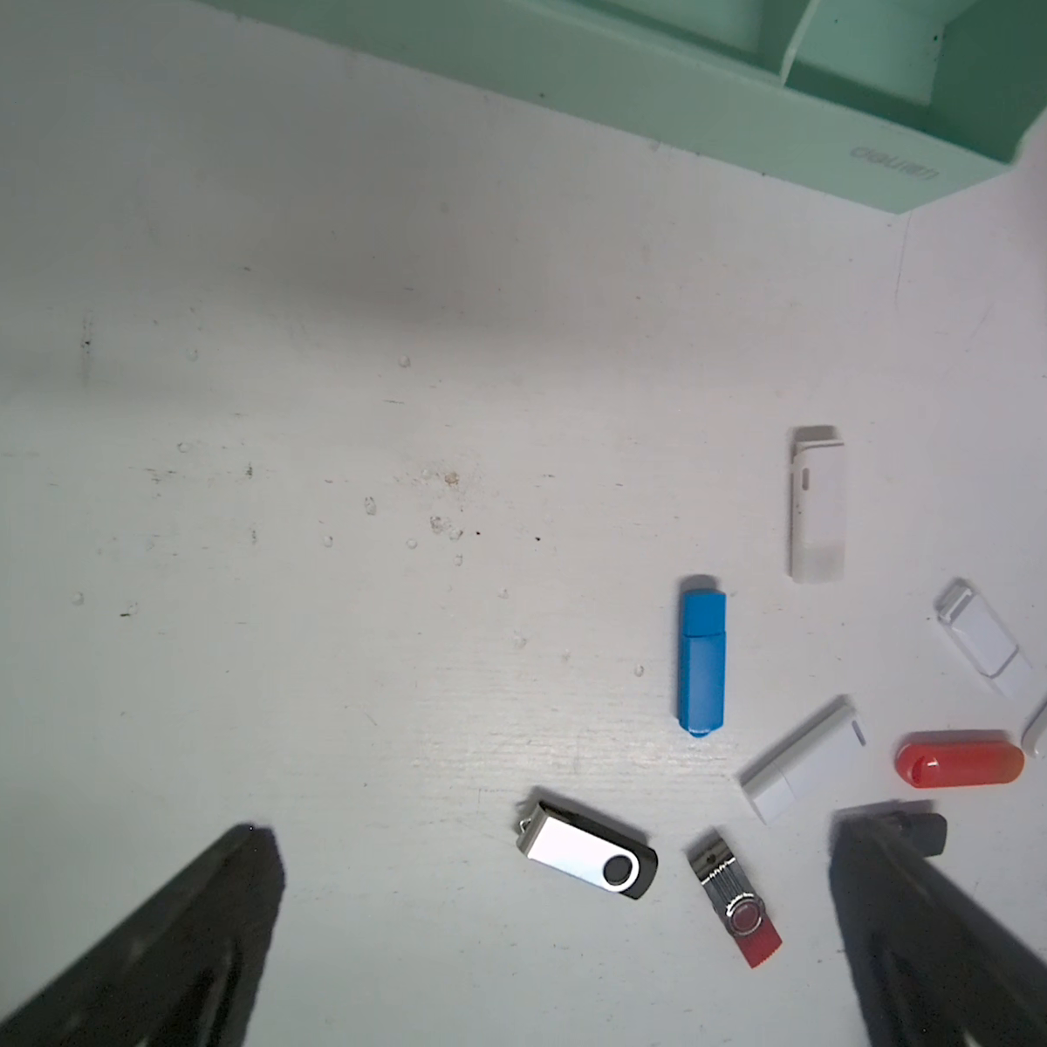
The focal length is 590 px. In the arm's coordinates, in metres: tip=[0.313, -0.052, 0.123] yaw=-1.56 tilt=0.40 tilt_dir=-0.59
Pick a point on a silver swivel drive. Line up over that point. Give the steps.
Silver swivel drive: at (587, 855)
Where the gripper would land: (488, 621)
Gap right in the image ≈ 0.034 m
Gap up in the image ≈ -0.085 m
Image right, in the arm's axes = (cos(yaw), sin(yaw)) = (cos(-1.56), sin(-1.56)) = (0.011, -1.000)
Image up, in the arm's axes = (-sin(yaw), cos(yaw)) = (1.000, 0.011)
Move = gap right · image right + gap up · image up = 0.034 · (0.011, -1.000) + (-0.085) · (1.000, 0.011) = (-0.085, -0.035) m
Target = tip + move = (0.313, -0.052) + (-0.085, -0.035) = (0.228, -0.087) m
Distance to move = √((-0.085)² + (-0.035)²) = 0.092 m
Lined up before moving (within 0.02 m)? 0.092 ≥ 0.02, so no
